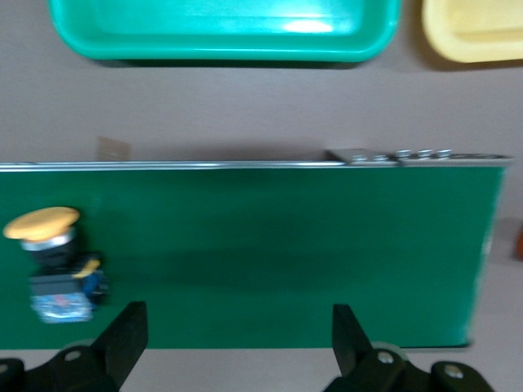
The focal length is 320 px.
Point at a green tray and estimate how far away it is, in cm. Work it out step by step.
Pixel: (319, 30)
Edge pixels: (57, 31), (394, 31)
Apparent size = 394 - 57 = 337 px
Real size ≈ 24.7 cm
Distance from the camera = focal length * real size / apparent size = 320 * 24.7 / 337 = 23.5 cm
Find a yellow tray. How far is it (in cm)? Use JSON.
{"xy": [467, 30], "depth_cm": 24.9}
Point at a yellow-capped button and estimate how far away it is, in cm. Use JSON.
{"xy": [41, 224], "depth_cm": 20.1}
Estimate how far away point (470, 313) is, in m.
0.25
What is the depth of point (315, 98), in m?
0.27
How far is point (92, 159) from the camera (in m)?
0.28
